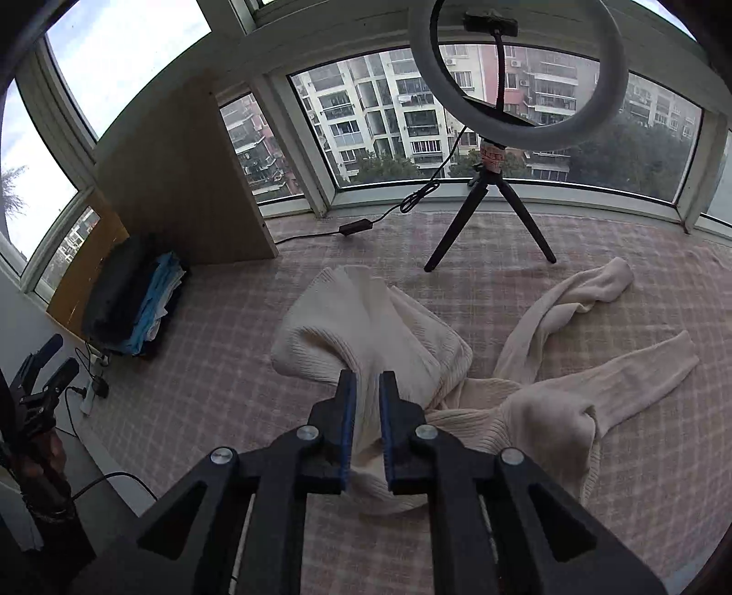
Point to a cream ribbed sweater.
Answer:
(457, 365)

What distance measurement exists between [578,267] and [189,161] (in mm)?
713

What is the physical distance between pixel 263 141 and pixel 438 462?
0.634 m

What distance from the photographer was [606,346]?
0.941ft

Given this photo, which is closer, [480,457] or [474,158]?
[480,457]

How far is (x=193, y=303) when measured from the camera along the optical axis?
0.563 m

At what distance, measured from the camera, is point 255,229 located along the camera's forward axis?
1.679ft

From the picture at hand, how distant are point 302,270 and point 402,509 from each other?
42.4 cm

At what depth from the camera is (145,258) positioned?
51.4cm

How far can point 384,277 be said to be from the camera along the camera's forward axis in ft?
1.492

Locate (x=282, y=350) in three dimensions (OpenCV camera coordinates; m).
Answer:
(-0.057, 0.032, 0.184)

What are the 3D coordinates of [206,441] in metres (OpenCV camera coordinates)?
(-0.265, 0.229, 0.369)

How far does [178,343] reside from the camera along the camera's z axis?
0.508 m

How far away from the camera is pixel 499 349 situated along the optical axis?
0.340m

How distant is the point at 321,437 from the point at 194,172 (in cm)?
55.0

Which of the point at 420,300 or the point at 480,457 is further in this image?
the point at 420,300

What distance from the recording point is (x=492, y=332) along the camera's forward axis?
356 mm

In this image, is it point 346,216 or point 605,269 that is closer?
point 605,269
